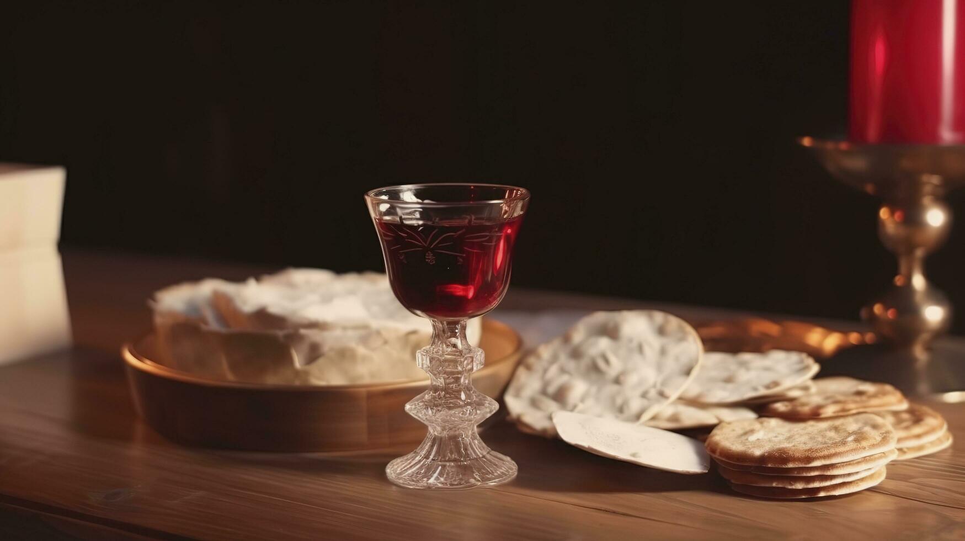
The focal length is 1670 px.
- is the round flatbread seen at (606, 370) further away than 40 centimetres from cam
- Yes.
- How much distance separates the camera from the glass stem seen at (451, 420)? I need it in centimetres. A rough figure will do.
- 78 centimetres.
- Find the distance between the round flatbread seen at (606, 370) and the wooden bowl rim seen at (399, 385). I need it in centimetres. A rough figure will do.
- 11 centimetres.
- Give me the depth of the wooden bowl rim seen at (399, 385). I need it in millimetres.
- 813 millimetres.
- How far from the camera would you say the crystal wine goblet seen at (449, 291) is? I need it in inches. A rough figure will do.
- 30 inches.
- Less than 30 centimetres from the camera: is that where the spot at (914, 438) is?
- No.
